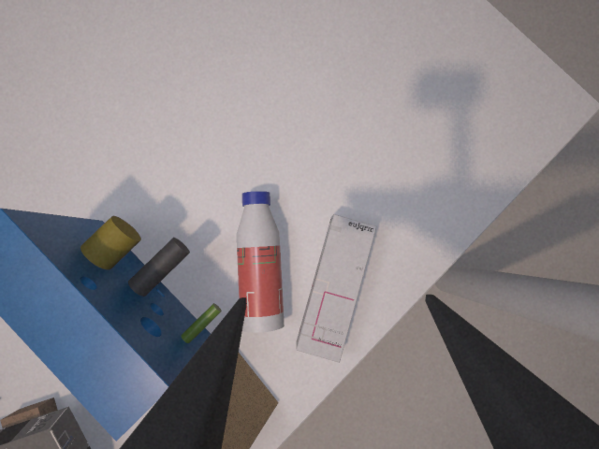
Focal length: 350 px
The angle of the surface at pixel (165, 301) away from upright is 0°.
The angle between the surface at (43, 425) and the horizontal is 75°.
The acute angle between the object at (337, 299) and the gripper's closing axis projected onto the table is 73°.
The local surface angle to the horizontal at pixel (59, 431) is 89°.
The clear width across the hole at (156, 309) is 1.6 centimeters.
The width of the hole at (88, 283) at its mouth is 1.5 centimeters.
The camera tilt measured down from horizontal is 87°.
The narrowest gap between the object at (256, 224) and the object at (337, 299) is 1.8 centimeters.
